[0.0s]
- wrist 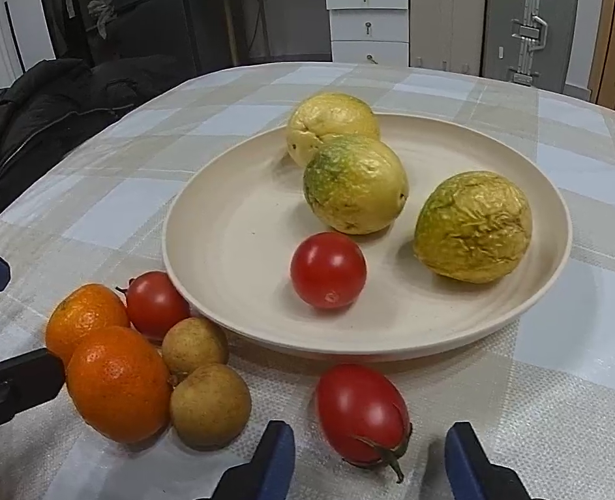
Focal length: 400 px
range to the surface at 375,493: 4 inches
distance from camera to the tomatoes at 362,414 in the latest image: 4 inches
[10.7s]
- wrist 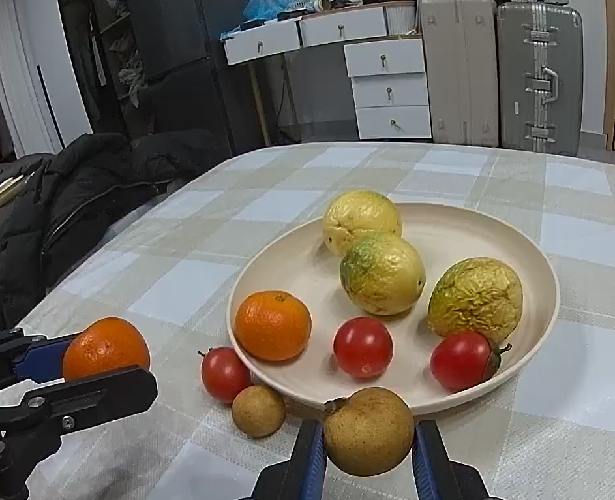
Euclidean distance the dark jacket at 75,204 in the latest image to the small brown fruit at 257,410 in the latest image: 28 inches
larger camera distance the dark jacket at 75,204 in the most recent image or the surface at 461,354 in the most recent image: The dark jacket at 75,204 in the most recent image
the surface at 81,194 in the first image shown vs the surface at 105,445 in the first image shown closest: The surface at 105,445 in the first image shown
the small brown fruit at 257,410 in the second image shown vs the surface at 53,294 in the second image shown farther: The surface at 53,294 in the second image shown
